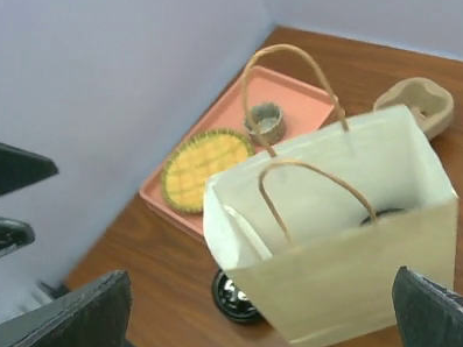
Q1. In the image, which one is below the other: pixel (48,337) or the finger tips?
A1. pixel (48,337)

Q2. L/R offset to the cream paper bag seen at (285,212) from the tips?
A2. right 2.5 centimeters

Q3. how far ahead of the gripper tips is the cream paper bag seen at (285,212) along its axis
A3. approx. 27.3 centimeters

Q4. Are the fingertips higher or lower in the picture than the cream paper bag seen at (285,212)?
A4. lower

